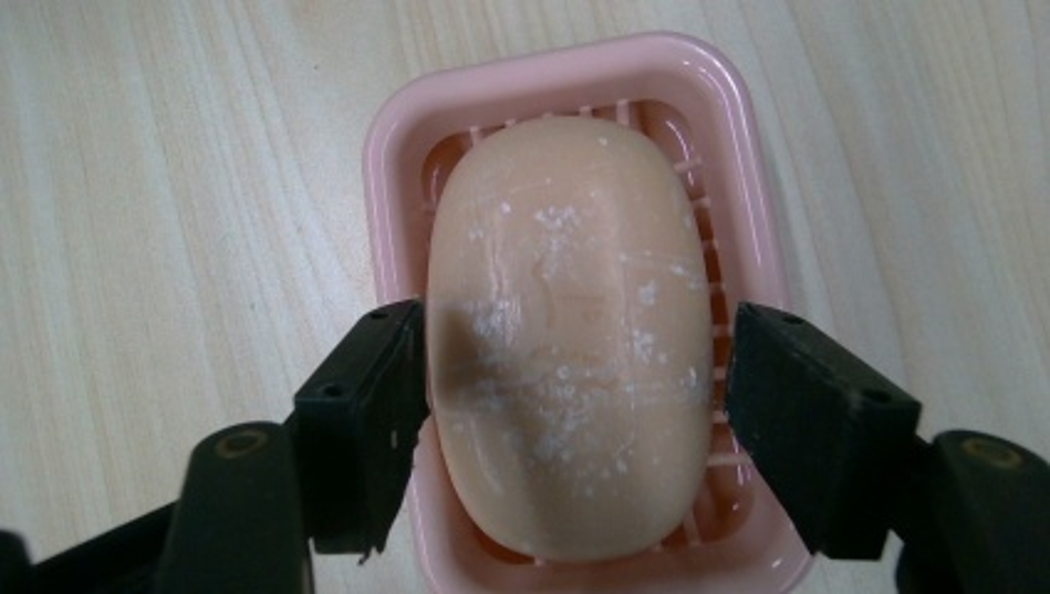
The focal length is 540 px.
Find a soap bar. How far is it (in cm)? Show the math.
Location: (570, 305)
Endpoints: (568, 117), (568, 560)
Apparent size = 560 - 117 = 443 px
Actual size ≈ 9.0 cm
Distance = focal length * actual size / apparent size = 540 * 9.0 / 443 = 11.0 cm
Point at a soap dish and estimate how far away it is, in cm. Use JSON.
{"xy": [655, 80], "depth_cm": 11.6}
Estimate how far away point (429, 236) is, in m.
0.120
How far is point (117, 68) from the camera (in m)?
0.161
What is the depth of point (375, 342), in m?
0.079
